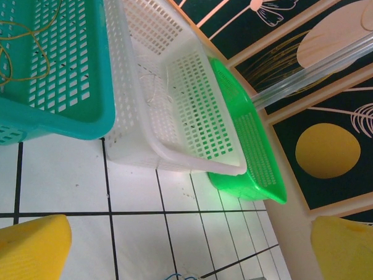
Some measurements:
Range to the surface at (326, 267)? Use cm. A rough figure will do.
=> about 8cm
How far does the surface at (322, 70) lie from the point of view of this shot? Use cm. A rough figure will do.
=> about 80cm
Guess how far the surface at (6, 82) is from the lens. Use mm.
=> about 241mm
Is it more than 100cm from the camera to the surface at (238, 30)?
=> no
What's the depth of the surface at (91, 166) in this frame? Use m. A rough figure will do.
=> about 0.29m
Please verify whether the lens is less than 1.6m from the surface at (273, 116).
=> yes
